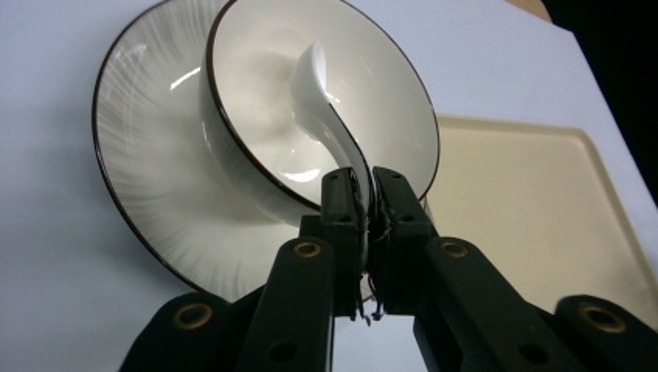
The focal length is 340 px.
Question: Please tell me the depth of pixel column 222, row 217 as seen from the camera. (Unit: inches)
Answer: 6.4 in or so.

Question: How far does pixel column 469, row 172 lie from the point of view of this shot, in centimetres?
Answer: 29.1 cm from the camera.

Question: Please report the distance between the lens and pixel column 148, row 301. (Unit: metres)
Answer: Looks like 0.138 m.

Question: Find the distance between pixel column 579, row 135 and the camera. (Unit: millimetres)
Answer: The camera is 455 mm from pixel column 579, row 135.

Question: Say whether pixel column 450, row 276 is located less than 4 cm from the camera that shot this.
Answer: nope

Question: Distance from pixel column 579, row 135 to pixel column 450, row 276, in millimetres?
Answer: About 513 mm, straight-line.

